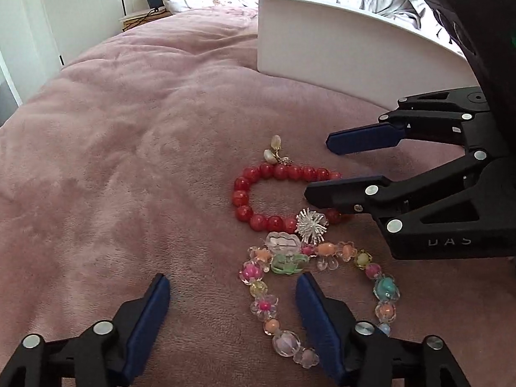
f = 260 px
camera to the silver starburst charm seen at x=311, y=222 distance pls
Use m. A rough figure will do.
Somewhere near 0.14 metres.
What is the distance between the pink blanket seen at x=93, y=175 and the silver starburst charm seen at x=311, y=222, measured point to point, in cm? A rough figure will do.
It comes to 14 centimetres.
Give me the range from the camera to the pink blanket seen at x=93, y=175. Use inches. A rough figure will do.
About 6 inches from the camera.
